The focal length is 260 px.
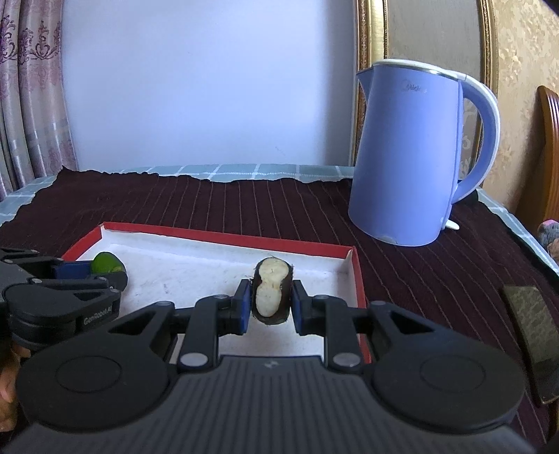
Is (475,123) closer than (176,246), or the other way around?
(176,246)

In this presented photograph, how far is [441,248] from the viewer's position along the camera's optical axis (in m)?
0.301

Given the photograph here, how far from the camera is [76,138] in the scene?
92.9cm

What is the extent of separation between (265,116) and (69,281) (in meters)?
0.733

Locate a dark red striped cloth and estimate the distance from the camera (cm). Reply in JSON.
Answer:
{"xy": [245, 206], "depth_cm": 40.8}

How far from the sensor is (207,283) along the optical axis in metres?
0.260

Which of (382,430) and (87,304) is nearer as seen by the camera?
(382,430)

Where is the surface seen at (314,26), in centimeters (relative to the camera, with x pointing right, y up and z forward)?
(12.8, 55.6, 58.3)

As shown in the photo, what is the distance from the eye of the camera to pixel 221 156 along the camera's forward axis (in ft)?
2.796

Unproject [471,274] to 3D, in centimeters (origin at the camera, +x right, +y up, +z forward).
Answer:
(25.1, -6.6, 24.9)

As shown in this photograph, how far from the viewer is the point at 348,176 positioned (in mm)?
532

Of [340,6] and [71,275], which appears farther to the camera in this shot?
[340,6]

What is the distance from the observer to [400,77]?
0.789 feet

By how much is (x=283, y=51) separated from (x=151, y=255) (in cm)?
66.4

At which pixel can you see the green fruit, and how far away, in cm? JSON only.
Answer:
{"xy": [103, 264], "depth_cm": 19.7}

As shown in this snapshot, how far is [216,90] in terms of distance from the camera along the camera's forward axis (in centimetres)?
74.0

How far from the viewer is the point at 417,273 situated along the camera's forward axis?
26.3 centimetres

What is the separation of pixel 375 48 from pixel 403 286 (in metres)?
0.561

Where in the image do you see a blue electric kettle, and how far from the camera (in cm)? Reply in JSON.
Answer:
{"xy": [409, 157], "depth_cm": 27.5}

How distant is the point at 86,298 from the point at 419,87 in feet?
1.186
